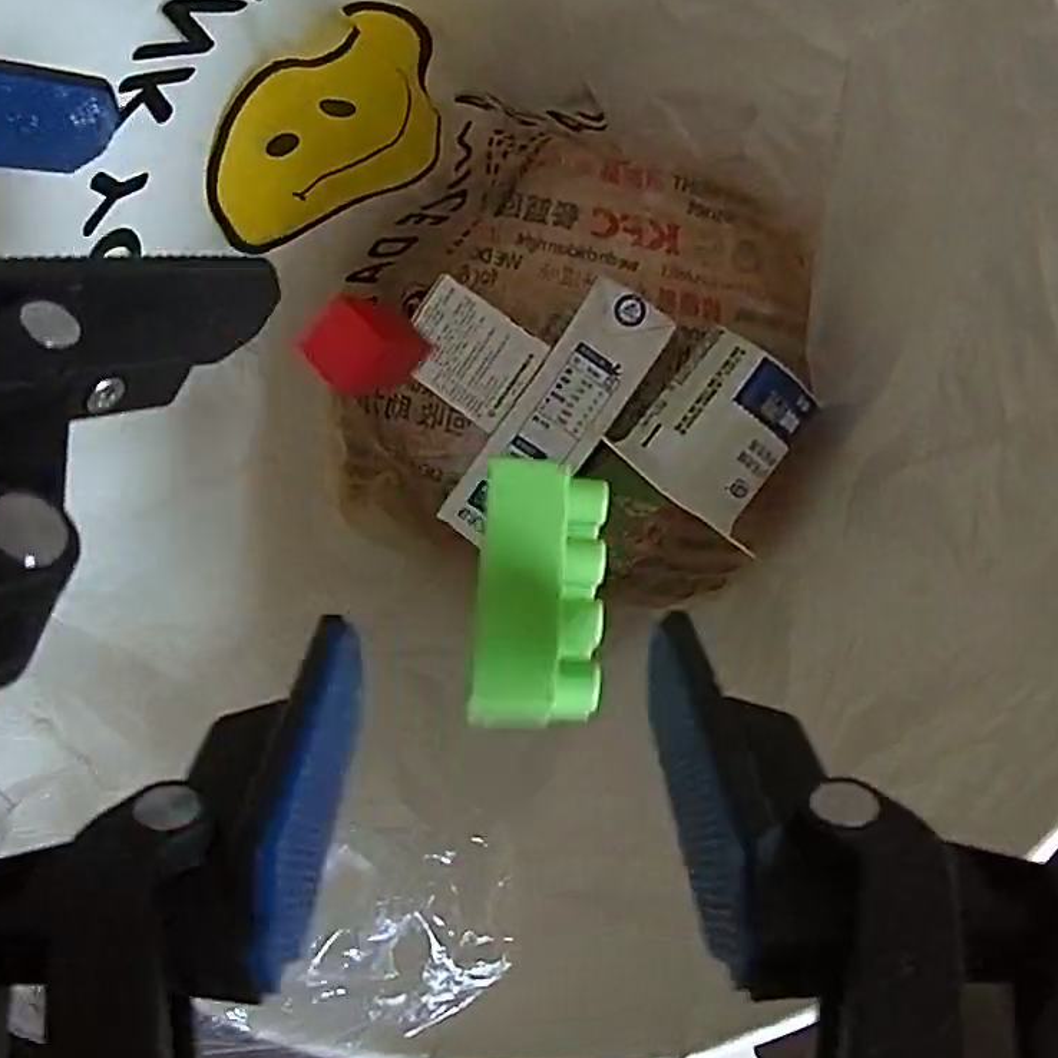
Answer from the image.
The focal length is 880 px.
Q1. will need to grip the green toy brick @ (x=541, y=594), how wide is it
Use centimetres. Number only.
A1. 2.0

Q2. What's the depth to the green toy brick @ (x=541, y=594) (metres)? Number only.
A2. 0.137

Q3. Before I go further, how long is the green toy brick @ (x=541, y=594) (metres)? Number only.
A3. 0.043

